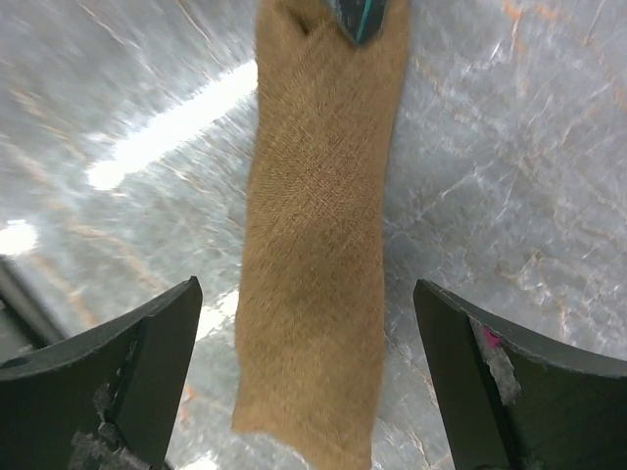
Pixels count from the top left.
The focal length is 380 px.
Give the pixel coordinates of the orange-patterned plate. can't see any orange-patterned plate
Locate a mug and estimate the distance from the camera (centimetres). mug not visible
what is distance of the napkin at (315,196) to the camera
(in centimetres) 17.7 cm
